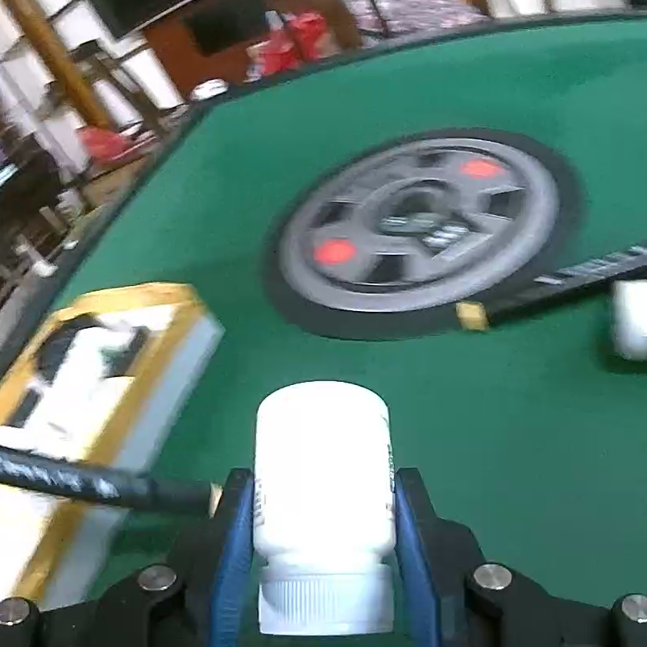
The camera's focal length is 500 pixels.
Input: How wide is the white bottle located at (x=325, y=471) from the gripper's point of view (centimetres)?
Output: 3.1 cm.
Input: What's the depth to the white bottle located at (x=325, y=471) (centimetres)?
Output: 10.4 cm.
